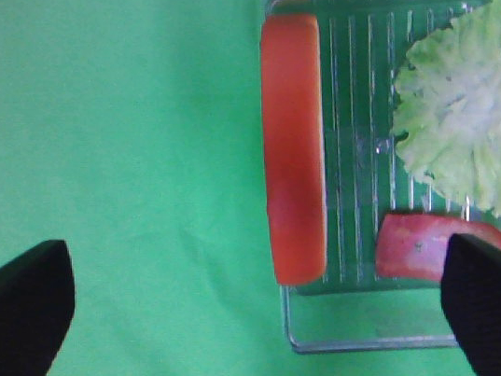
Looking through the wrist camera, the vertical separation between the gripper's forward line and the tray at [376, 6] is five centimetres up.
The forward offset of the tray from the gripper's fingertips along the tool axis is seventeen centimetres.
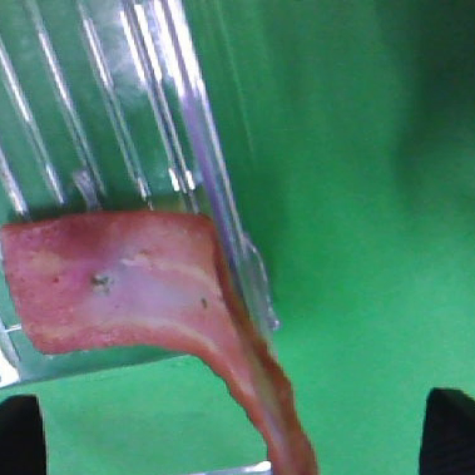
The forward offset of the bacon strip from the gripper's fingertips along the tool axis is five centimetres.
